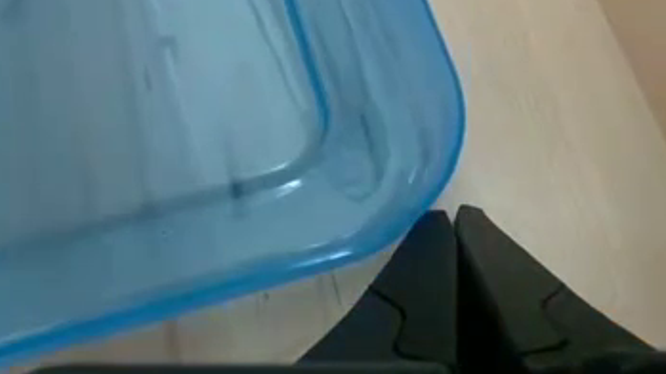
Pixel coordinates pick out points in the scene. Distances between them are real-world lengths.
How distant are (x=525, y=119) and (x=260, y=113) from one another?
0.174 ft

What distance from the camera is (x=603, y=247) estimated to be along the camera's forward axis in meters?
0.11

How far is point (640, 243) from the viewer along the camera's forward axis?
110mm

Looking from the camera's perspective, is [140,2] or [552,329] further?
[140,2]

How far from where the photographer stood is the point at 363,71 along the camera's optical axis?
125mm

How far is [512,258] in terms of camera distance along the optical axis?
83 mm

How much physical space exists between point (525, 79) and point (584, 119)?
14mm

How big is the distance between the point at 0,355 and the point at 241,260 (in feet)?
0.14

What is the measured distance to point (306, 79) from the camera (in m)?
0.13

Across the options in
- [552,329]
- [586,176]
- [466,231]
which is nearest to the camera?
[552,329]

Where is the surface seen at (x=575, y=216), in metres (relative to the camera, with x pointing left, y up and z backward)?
(-0.045, -0.005, -0.113)

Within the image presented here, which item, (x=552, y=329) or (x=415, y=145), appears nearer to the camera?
(x=552, y=329)

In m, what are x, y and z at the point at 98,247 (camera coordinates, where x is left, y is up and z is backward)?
(0.043, -0.011, -0.119)

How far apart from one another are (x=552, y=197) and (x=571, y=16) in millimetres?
41

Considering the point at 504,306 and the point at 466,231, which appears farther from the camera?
the point at 466,231

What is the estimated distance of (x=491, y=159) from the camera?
118 mm

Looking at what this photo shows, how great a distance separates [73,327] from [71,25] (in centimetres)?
6.3

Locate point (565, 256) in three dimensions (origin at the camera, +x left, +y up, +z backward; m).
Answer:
(-0.042, -0.013, -0.111)

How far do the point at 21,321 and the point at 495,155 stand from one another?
9.1 cm

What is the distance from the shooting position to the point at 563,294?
72mm

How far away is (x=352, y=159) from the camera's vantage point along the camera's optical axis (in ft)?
0.39

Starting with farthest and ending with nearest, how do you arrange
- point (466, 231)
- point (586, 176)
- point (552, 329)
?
point (586, 176) → point (466, 231) → point (552, 329)

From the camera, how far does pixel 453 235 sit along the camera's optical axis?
93 mm
